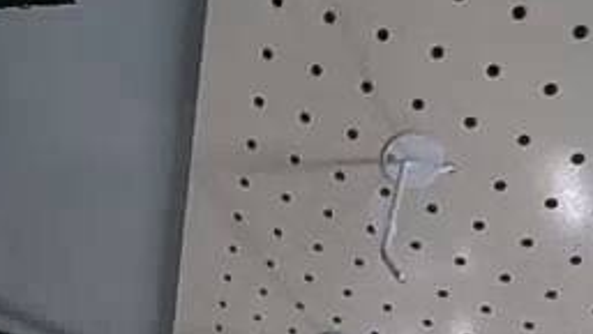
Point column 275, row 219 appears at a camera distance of 33.2 cm.
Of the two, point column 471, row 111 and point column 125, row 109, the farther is point column 125, row 109.
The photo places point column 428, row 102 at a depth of 26.4 cm.
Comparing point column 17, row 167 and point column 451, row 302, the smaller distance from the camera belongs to point column 451, row 302.
